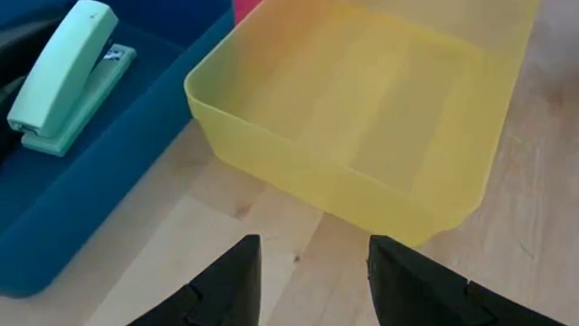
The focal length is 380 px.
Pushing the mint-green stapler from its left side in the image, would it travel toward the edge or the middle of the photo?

the middle

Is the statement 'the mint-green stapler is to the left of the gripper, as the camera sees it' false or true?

true

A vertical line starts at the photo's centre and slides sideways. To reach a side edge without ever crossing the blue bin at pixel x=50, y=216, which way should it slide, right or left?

right

